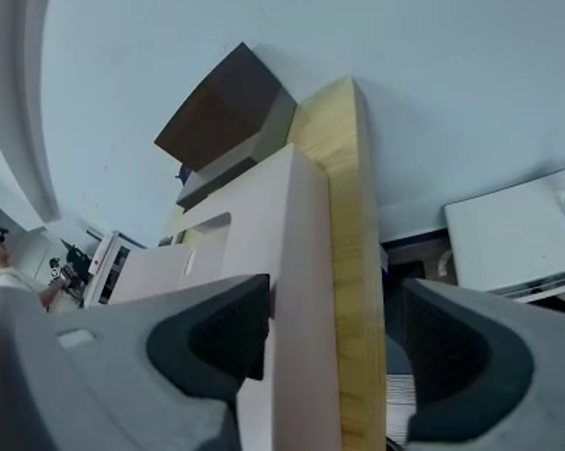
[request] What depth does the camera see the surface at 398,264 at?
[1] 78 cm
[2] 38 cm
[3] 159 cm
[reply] [1] 78 cm
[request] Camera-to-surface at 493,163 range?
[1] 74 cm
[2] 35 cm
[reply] [2] 35 cm
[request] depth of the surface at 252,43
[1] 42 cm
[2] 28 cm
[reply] [2] 28 cm
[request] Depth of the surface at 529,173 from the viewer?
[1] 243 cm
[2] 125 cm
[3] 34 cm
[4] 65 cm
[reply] [3] 34 cm
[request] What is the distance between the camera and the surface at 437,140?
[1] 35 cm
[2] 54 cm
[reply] [1] 35 cm
